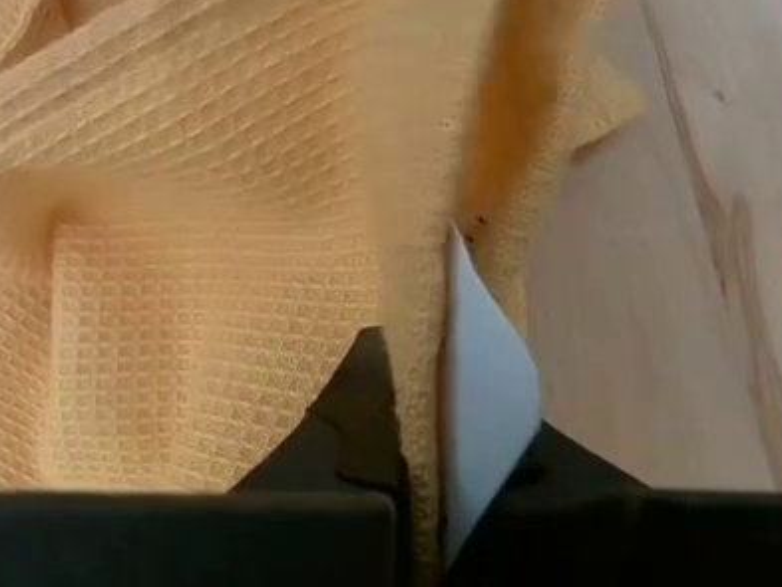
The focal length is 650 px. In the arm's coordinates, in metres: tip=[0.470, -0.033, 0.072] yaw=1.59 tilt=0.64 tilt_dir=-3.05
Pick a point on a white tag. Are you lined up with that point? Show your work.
White tag: at (490, 402)
Going straight down, the gripper lands at: (392, 400)
Error right in the picture ~ 0.010 m
Error up in the picture ~ -0.008 m
Picture right, in the arm's axes = (cos(yaw), sin(yaw)) = (cos(1.59), sin(1.59)) = (-0.019, 1.000)
Picture up, in the arm's axes = (-sin(yaw), cos(yaw)) = (-1.000, -0.019)
Move = error right * picture right + error up * picture up = 0.010 * (-0.019, 1.000) + (-0.008) * (-1.000, -0.019) = (0.008, 0.010) m
Goal = tip + move = (0.470, -0.033) + (0.008, 0.010) = (0.478, -0.023) m
Distance to move = sqrt(0.008**2 + 0.010**2) = 0.013 m
Lined up (within 0.02 m)? 0.013 < 0.02, so yes
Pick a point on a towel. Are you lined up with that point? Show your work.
Towel: at (116, 124)
Going straight down, the gripper lands at: (392, 400)
Error right in the picture ~ -0.052 m
Error up in the picture ~ 0.045 m
Picture right, in the arm's axes = (cos(yaw), sin(yaw)) = (cos(1.59), sin(1.59)) = (-0.019, 1.000)
Picture up, in the arm's axes = (-sin(yaw), cos(yaw)) = (-1.000, -0.019)
Move = error right * picture right + error up * picture up = -0.052 * (-0.019, 1.000) + 0.045 * (-1.000, -0.019) = (-0.044, -0.053) m
Goal = tip + move = (0.470, -0.033) + (-0.044, -0.053) = (0.426, -0.086) m
Distance to move = sqrt((-0.044)**2 + (-0.053)**2) = 0.069 m
Lined up (within 0.02 m)? 0.069 >= 0.02, so no
